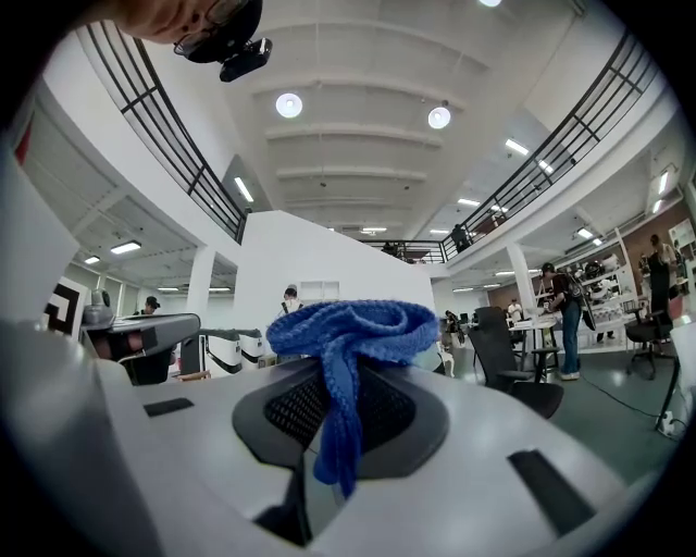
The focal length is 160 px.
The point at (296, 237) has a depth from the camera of 314 centimetres.
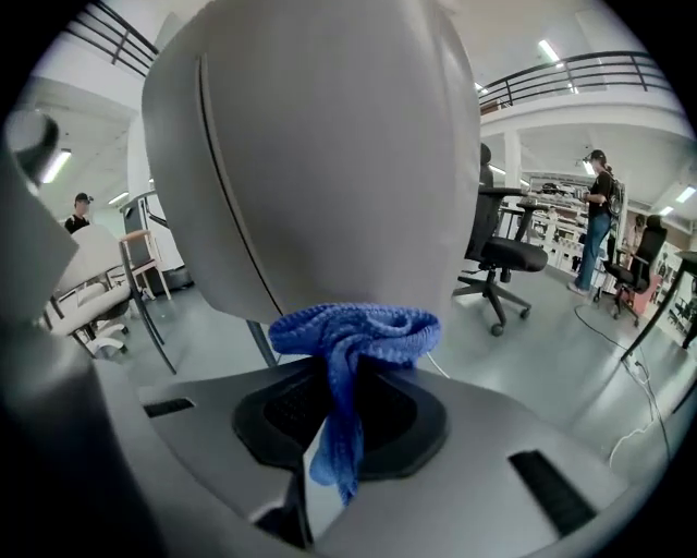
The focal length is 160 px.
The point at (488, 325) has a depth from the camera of 82 centimetres.
